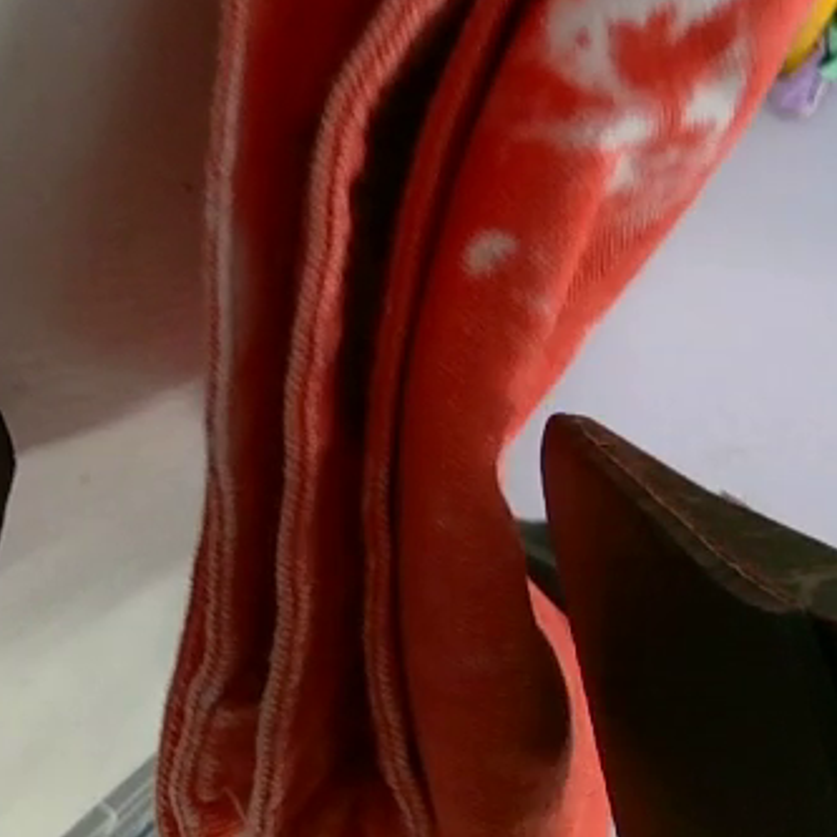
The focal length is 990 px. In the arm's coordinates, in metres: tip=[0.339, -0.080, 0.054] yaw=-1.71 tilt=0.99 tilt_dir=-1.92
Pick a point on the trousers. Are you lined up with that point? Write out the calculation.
Trousers: pixel (526, 214)
Going straight down, the gripper lands at: (84, 316)
Offset right in the image ≈ 0.020 m
Offset up in the image ≈ 0.051 m
Image right, in the arm's axes = (cos(yaw), sin(yaw)) = (cos(-1.71), sin(-1.71)) = (-0.139, -0.990)
Image up, in the arm's axes = (-sin(yaw), cos(yaw)) = (0.990, -0.139)
Move = offset right · image right + offset up · image up = 0.020 · (-0.139, -0.990) + 0.051 · (0.990, -0.139) = (0.048, -0.027) m
Target = tip + move = (0.339, -0.080) + (0.048, -0.027) = (0.387, -0.107) m
Distance to move = √(0.048² + (-0.027)²) = 0.055 m
Lined up (within 0.02 m)? 0.055 ≥ 0.02, so no
